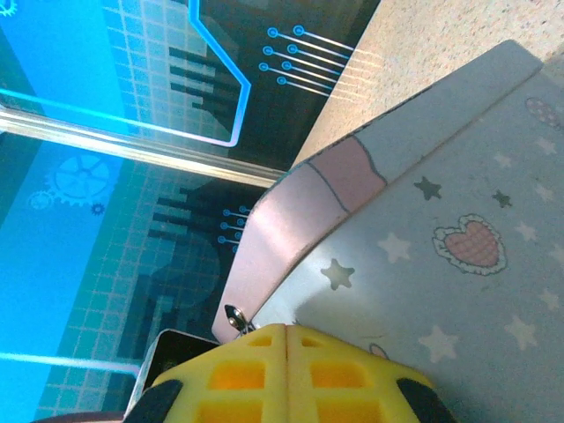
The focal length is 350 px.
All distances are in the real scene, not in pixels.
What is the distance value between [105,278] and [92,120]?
386 millimetres

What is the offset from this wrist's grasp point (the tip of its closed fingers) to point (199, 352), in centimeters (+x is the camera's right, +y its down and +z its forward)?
(-5.0, 4.6, 10.5)

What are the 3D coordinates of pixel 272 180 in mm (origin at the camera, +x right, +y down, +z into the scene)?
(-30, -84, 922)

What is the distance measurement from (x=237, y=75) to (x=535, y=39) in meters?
0.557

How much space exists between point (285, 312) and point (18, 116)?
100.5 centimetres

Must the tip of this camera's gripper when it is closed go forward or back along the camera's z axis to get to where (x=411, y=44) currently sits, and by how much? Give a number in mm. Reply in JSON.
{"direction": "forward", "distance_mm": 255}

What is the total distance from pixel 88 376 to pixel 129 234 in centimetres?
30.5

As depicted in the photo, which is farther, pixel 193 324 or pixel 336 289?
pixel 193 324

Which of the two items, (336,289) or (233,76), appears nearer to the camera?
(336,289)

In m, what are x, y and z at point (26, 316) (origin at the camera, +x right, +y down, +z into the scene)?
(-0.525, 0.215, 0.695)

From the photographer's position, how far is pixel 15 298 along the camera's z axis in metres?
0.703

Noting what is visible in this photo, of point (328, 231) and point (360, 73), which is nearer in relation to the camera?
point (328, 231)

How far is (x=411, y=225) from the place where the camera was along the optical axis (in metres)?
0.083

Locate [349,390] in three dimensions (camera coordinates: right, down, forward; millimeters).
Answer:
(12, 32, 61)

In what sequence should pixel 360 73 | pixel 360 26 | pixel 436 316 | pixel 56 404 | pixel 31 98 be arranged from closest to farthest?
pixel 436 316 → pixel 360 73 → pixel 360 26 → pixel 56 404 → pixel 31 98

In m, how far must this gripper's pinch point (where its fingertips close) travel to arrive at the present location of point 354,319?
0.026

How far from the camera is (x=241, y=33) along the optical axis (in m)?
0.593

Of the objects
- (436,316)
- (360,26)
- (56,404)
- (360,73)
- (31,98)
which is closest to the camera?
(436,316)

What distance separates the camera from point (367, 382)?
6.6 centimetres

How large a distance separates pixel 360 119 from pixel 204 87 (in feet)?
1.298

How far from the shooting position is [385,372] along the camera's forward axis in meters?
0.066

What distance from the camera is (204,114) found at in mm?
777

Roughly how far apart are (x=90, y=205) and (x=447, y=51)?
80.9 cm

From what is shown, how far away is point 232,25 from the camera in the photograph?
0.582 m

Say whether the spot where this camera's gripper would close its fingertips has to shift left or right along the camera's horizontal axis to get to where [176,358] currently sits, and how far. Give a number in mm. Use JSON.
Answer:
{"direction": "left", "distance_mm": 61}

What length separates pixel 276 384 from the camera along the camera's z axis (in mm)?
63

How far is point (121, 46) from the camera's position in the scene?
63.5cm
